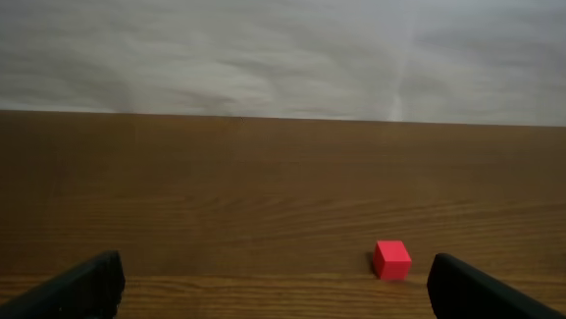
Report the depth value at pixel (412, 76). Approximately 62.4 centimeters.
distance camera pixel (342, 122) Approximately 65.0 centimeters.
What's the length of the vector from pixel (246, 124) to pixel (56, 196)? Approximately 33.2 centimeters.
